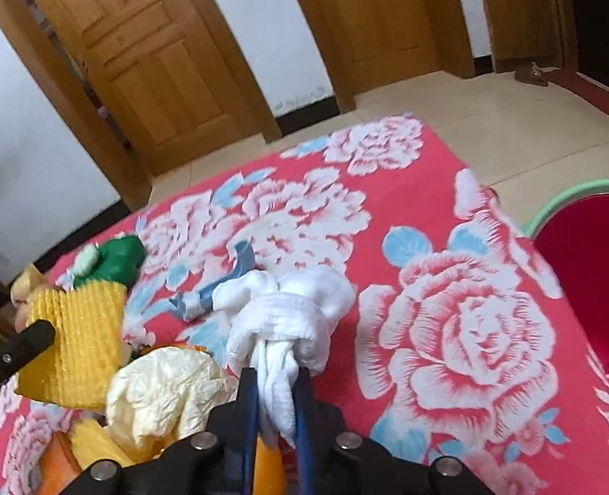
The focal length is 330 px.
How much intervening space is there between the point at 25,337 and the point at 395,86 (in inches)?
85.41

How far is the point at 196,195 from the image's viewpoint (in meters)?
0.370

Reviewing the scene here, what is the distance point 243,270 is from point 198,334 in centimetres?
5.5

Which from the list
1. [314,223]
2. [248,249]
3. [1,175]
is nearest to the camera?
[248,249]

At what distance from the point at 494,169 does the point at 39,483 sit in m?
1.402

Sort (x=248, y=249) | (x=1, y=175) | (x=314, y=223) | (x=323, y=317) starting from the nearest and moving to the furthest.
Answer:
(x=323, y=317) < (x=248, y=249) < (x=314, y=223) < (x=1, y=175)

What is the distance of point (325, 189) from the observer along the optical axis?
0.285 metres

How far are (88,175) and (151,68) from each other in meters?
0.722

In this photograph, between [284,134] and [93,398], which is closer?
[93,398]

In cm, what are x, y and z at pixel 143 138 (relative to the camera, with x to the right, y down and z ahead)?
(-99.4, -72.7, 185.3)

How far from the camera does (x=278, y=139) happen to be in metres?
1.764

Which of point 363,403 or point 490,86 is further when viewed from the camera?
point 490,86

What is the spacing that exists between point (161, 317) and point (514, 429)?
9.79 inches

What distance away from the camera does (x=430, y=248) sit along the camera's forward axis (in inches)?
7.98

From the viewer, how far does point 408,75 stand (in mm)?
1909

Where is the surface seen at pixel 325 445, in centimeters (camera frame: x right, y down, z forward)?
(0.6, 5.0, 7.3)

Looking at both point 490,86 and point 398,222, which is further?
point 490,86

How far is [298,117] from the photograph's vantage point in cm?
172.8

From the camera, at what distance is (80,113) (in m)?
1.377

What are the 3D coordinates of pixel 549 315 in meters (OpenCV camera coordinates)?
(0.136, 0.031, 0.142)

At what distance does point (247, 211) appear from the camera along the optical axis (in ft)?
0.986

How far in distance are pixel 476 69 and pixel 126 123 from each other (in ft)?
7.389

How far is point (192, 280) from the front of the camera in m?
0.257
